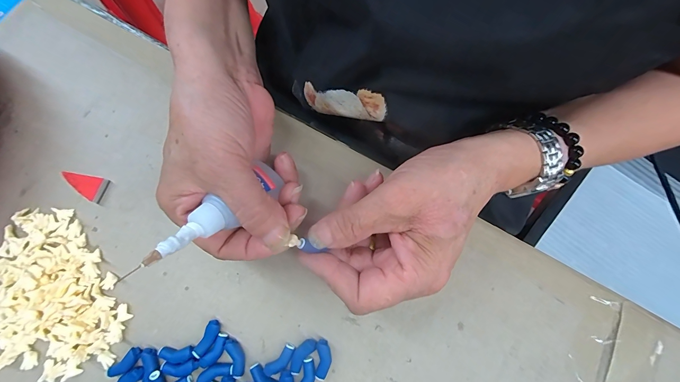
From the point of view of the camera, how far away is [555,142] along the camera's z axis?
0.189m

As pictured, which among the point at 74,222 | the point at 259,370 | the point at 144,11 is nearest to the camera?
the point at 259,370

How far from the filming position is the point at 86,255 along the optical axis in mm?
224

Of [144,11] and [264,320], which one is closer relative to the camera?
[264,320]

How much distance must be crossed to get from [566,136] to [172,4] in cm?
26.0

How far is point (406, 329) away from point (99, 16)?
379 mm

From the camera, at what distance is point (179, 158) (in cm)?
16.8

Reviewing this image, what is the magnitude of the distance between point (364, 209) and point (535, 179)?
0.109 metres

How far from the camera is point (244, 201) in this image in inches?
6.37

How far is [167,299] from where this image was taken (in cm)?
22.2

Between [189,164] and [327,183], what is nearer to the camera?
[189,164]

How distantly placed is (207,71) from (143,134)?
0.380 feet

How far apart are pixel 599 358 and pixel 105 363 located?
0.336 metres

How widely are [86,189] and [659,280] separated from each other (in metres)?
0.669

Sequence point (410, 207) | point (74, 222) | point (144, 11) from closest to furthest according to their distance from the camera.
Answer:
point (410, 207)
point (74, 222)
point (144, 11)

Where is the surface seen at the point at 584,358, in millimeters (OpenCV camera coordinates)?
(166, 114, 210)

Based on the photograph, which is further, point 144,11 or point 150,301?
point 144,11

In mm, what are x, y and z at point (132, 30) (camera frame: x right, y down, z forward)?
(-191, -148, 285)

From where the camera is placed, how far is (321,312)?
0.217 metres

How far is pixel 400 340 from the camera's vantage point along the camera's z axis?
0.211m

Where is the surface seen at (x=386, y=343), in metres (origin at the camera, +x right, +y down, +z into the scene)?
(0.031, 0.104, 0.210)

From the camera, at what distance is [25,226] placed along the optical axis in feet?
0.740

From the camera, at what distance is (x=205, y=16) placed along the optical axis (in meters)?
0.197
